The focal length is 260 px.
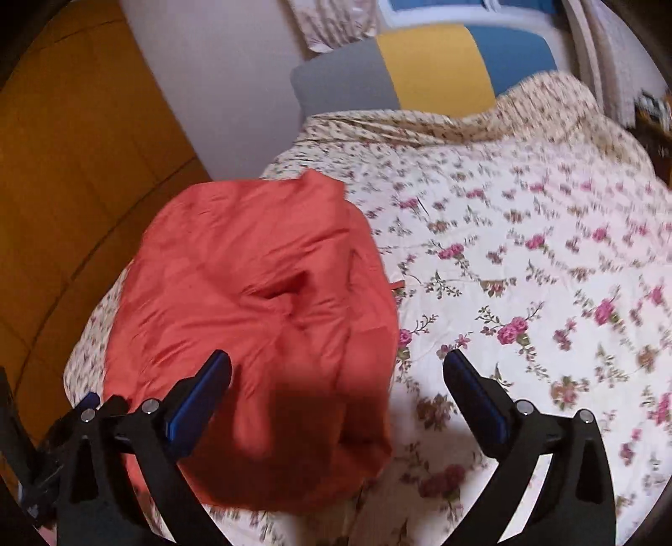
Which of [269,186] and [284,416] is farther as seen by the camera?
[269,186]

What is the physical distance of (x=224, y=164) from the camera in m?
1.510

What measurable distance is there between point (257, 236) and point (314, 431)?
0.122 meters

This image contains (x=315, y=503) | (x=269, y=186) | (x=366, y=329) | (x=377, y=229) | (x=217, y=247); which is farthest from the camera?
(x=377, y=229)

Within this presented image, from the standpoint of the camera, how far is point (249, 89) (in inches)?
42.92

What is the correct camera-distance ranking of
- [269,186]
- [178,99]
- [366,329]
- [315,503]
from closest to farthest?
[315,503], [366,329], [269,186], [178,99]

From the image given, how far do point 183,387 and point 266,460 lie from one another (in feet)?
0.170

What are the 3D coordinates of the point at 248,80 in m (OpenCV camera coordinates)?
(-0.481, -1.115, 1.047)

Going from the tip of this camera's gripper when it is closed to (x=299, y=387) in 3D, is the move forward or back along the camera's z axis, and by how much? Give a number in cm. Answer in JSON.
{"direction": "back", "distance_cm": 2.1}

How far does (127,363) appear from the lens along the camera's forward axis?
141 millimetres

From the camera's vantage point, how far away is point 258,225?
0.550 feet

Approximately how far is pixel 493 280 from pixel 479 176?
0.680 feet

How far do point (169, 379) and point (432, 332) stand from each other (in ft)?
0.641

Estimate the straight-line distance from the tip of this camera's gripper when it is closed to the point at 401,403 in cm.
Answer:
8.0

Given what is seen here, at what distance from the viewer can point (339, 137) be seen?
34.99 inches

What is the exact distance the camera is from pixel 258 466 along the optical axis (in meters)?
0.092

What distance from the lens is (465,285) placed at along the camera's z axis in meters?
0.220

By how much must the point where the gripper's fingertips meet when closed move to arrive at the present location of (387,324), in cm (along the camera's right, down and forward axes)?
(2.7, -1.4, 0.5)

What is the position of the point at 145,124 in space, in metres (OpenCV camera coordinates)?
(-1.155, -0.957, 1.030)

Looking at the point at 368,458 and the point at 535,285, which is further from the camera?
the point at 535,285

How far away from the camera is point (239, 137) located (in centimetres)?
133.6

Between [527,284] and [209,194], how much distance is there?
30.8cm

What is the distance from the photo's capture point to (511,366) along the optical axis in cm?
15.2

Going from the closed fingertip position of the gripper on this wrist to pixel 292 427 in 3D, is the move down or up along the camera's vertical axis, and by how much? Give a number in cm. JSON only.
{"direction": "down", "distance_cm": 2.7}

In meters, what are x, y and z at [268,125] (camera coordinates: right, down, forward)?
(-0.387, -0.903, 1.258)

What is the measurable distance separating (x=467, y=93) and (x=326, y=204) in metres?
0.940
